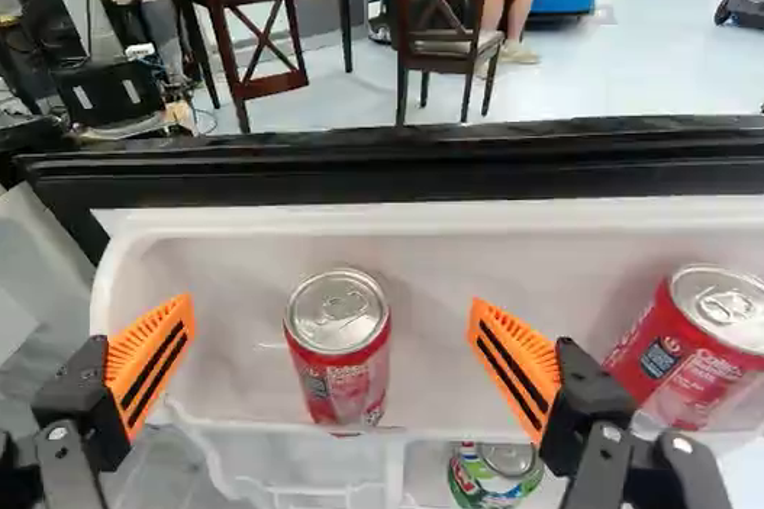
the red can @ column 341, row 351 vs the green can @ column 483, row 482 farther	green can
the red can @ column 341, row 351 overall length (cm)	9.2
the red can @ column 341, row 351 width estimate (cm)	5.0
